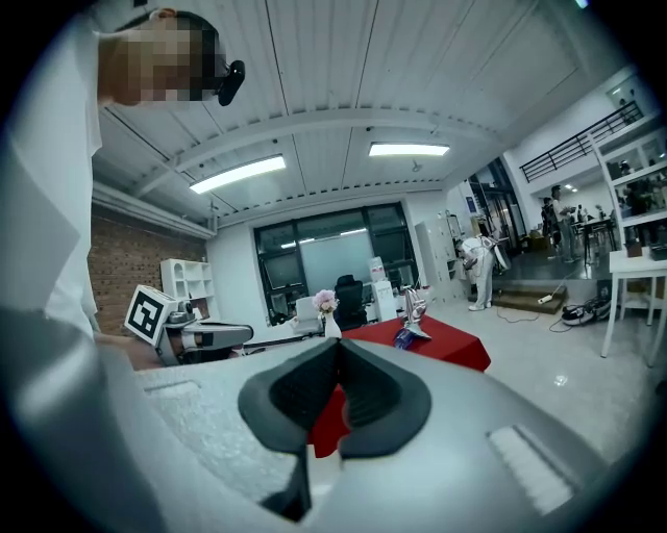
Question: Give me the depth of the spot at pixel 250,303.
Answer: 287.7 centimetres.

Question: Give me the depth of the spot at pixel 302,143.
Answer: 166.1 centimetres.

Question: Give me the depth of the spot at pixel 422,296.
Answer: 298.5 centimetres.

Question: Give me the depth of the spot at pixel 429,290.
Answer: 297.5 centimetres.

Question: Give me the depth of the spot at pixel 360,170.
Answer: 253.2 centimetres.

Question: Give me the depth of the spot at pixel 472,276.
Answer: 270.7 centimetres.

